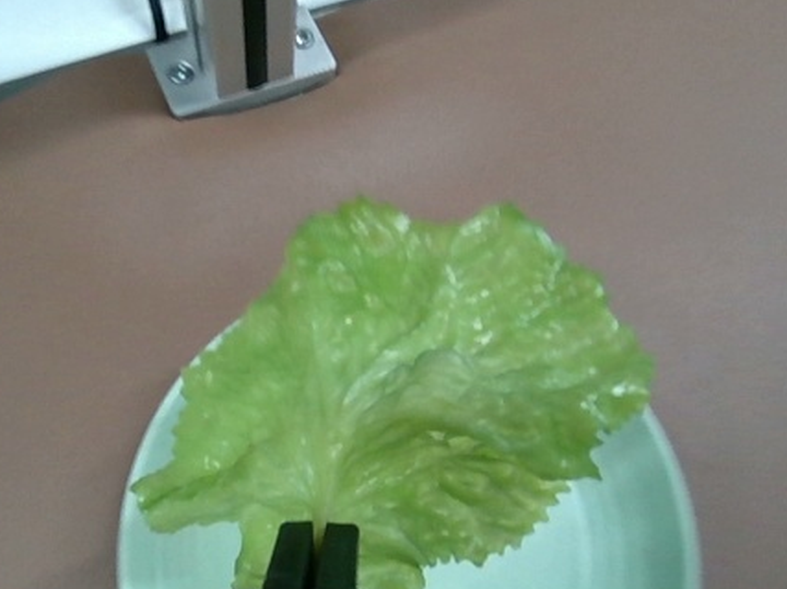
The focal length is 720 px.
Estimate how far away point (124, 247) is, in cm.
29.5
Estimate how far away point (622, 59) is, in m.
0.356
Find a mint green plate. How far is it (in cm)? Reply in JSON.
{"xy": [599, 586], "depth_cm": 25.6}
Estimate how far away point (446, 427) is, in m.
0.166
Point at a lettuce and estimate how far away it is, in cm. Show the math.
Position in the image: (422, 380)
Edges: (252, 302), (532, 527)
Span in the image = sqrt((532 - 252)^2 + (527 - 302)^2) = 359 px
Actual span: about 9.2 cm
Distance from the camera = focal length * actual span / span in the image = 720 * 9.2 / 359 = 18.5 cm
